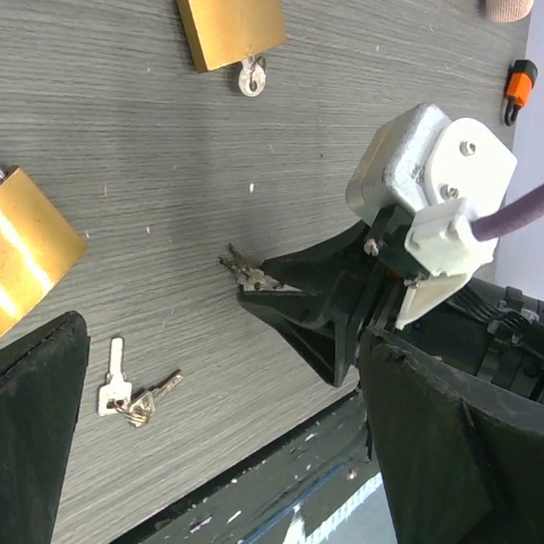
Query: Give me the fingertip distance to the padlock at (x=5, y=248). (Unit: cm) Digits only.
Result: 9.8
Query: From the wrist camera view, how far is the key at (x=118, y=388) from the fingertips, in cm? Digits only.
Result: 12.9
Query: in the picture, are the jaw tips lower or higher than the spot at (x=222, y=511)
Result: higher
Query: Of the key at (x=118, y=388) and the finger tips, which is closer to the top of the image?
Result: the finger tips
